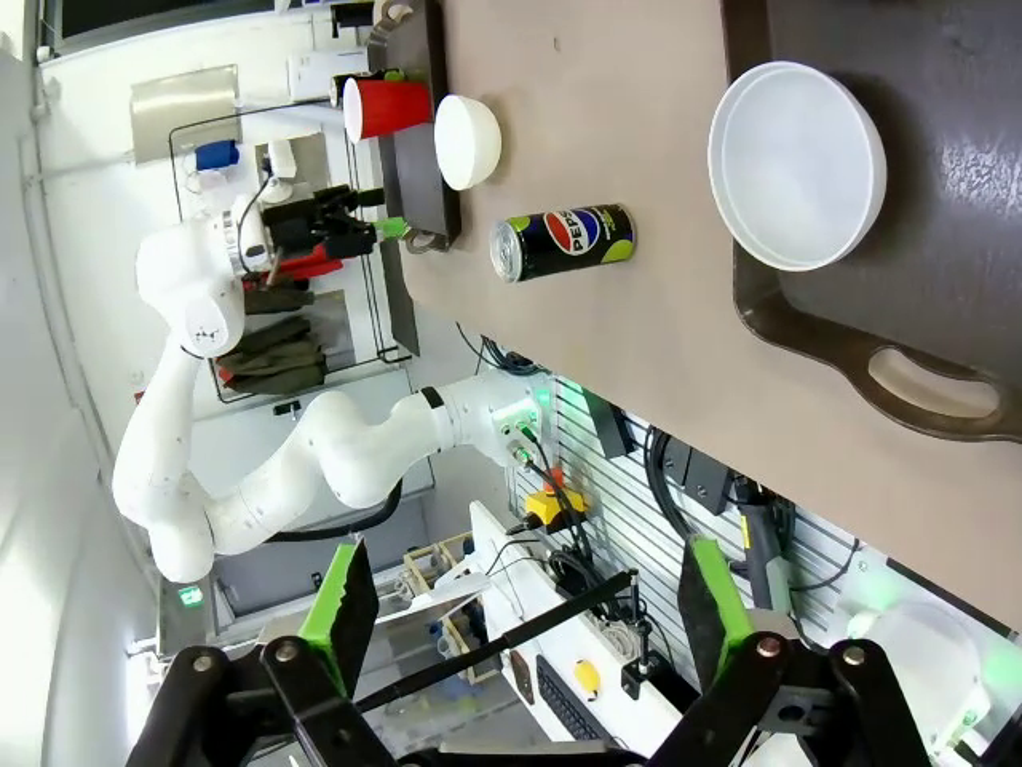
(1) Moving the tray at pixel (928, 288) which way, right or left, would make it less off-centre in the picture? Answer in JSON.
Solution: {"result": "left"}
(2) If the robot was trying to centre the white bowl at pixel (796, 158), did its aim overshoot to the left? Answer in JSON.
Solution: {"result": "yes"}
